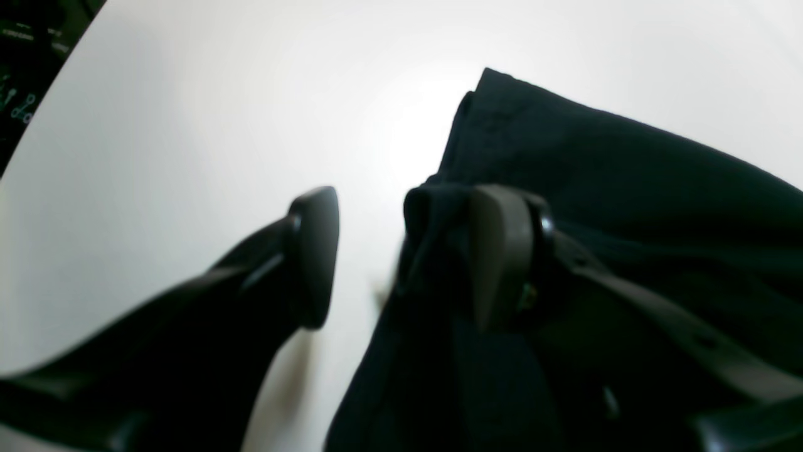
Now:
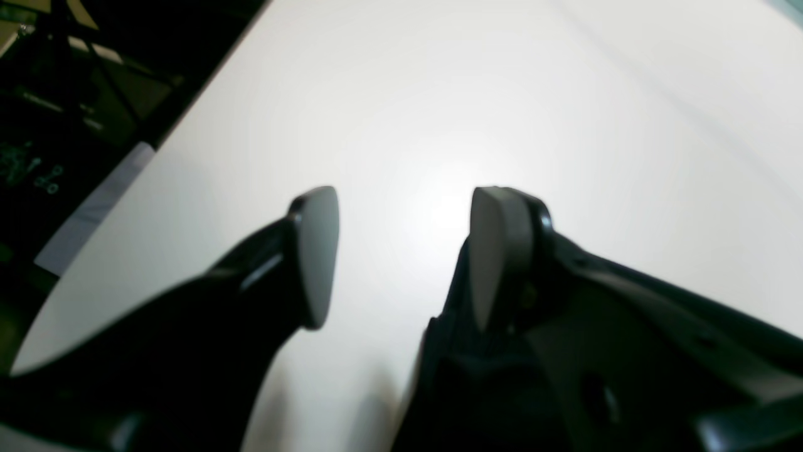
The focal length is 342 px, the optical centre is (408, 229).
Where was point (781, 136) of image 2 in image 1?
out of view
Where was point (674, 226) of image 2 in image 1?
[696, 90]
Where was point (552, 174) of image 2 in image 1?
[560, 35]
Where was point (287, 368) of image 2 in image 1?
hidden
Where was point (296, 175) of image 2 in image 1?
[263, 41]
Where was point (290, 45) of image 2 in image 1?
out of view
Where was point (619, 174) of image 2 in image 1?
[637, 35]
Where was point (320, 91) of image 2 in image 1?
out of view
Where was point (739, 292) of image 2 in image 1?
[762, 159]
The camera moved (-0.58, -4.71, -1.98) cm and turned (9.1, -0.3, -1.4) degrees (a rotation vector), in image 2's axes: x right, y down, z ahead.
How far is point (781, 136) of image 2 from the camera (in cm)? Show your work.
Same point in image 1: out of view, so can't triangulate
Estimated depth ≈ 28.3 cm
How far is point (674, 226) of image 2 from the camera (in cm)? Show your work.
Same point in image 1: (696, 90)
Lens distortion: small
Corrected for the turn = (696, 90) rotated by (-9.1, 0.3, 1.4) degrees = (688, 156)
Parallax in y = 156 - 226 = -70 px
Pixels from centre = 156 - 229 = -73 px
Depth = (focal length × move down - pixels from centre × move ahead) / parallax = (342 × (-4.71) - (-73) × (-1.98)) / (-70) = (-1610.82 - 144.54) / (-70) = -1755.36 / (-70) = 25.1 cm
